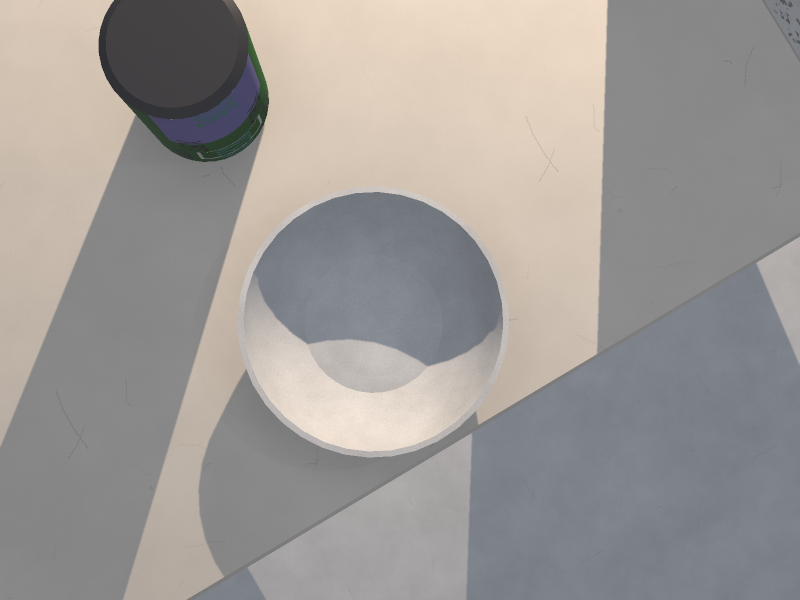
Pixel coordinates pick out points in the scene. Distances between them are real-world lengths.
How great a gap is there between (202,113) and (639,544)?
3.404ft

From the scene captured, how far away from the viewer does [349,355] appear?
668 millimetres

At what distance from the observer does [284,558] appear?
145.1cm

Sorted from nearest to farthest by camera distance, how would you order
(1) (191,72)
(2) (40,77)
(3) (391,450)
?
(1) (191,72), (3) (391,450), (2) (40,77)

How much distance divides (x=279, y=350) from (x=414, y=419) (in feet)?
0.257

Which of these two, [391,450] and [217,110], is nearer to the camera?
[217,110]

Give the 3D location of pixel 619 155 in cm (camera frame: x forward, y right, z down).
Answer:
(68.2, 11.8, -7.8)

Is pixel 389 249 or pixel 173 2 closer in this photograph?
pixel 173 2

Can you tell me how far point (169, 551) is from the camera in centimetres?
66.4

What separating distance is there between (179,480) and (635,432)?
89.4 centimetres

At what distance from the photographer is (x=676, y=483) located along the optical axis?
4.813ft

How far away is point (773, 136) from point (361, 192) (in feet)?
0.747

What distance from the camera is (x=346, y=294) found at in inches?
26.38

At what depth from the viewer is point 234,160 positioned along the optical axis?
67.7cm

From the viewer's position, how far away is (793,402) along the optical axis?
1.476m

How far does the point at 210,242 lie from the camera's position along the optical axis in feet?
2.212

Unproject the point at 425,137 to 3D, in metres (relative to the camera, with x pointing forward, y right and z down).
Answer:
(0.680, 0.014, -0.087)
